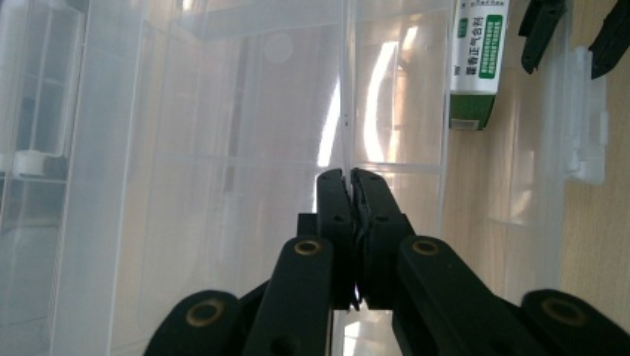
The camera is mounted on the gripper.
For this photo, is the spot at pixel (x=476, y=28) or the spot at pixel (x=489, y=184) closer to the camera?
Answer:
the spot at pixel (x=476, y=28)
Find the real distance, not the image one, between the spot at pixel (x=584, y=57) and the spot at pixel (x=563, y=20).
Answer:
0.9 inches
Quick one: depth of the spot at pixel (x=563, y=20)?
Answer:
6.5 inches
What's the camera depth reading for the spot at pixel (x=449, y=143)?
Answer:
10.6 inches
